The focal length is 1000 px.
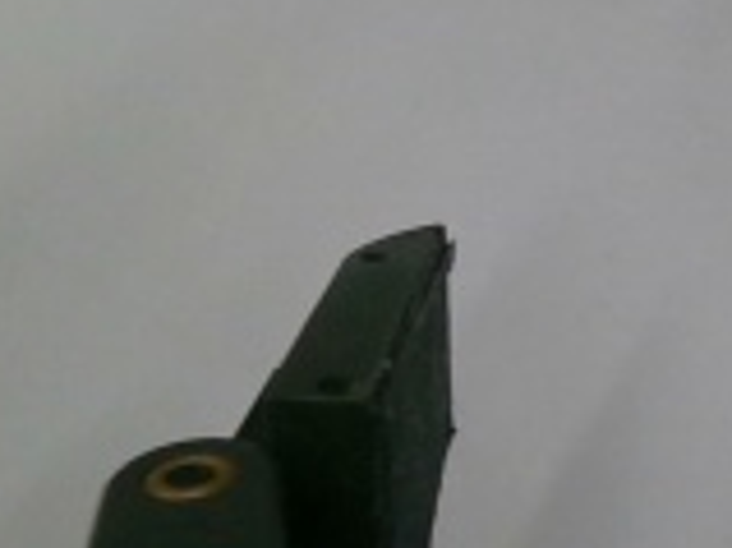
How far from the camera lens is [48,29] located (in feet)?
0.705

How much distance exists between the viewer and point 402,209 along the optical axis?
0.186 meters

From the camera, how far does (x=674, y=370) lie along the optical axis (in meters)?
0.166

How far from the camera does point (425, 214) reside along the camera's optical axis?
18.6 cm

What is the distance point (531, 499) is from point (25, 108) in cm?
12.2

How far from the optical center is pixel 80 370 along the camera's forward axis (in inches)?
7.03

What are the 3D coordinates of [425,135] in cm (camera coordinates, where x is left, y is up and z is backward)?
(-1.2, 2.6, -19.4)

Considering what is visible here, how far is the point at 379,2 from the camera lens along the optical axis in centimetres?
21.0

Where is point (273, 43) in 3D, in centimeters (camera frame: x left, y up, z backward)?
(1.7, 4.6, -20.8)

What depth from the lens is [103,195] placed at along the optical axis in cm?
19.5

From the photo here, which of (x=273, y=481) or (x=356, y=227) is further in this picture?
(x=356, y=227)

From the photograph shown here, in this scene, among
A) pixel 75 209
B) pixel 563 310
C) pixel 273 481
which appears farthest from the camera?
pixel 75 209

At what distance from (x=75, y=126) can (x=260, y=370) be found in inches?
2.50

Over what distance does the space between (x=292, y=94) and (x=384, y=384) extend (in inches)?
5.18

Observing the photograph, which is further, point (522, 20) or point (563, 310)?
point (522, 20)

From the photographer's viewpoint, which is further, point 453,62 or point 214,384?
point 453,62

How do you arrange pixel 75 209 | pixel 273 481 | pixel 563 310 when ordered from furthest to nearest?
pixel 75 209 → pixel 563 310 → pixel 273 481

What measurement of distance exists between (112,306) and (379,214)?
0.049m

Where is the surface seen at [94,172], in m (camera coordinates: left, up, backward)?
(0.049, 0.019, -0.198)

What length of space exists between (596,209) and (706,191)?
2.2 centimetres

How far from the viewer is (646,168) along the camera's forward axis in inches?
7.30

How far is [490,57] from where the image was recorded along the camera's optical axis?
201 millimetres

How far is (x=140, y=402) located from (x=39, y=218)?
42mm
